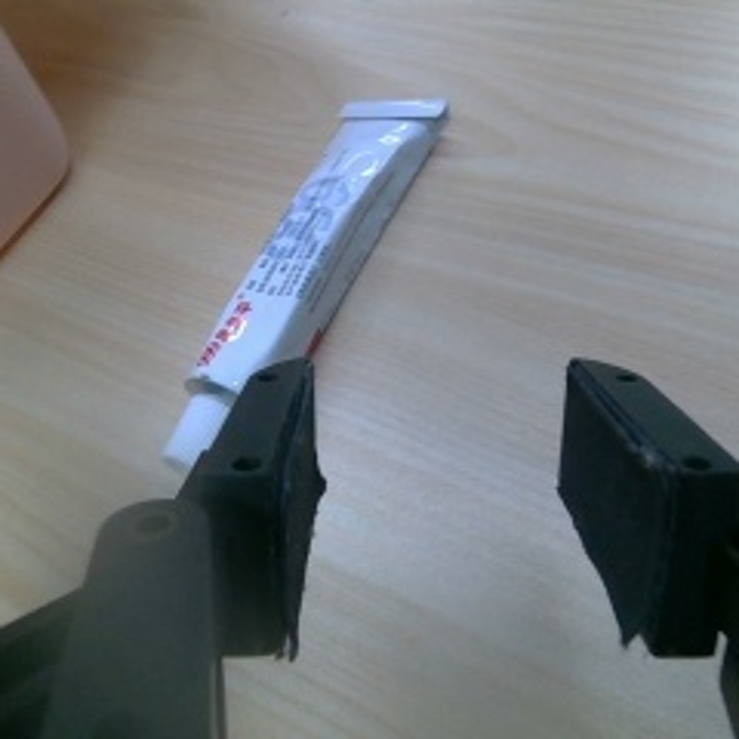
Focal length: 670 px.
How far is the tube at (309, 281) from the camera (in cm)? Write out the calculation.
Real size: about 2.4 cm
Edge pixels: (260, 252), (340, 300)
Size in the image = sqrt((340 - 260)^2 + (300 - 252)^2) = 93 px
Distance from the camera = focal length * real size / size in the image = 670 * 2.4 / 93 = 17.3 cm
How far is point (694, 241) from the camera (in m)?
0.177
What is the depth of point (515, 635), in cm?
13.7
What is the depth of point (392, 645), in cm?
14.0
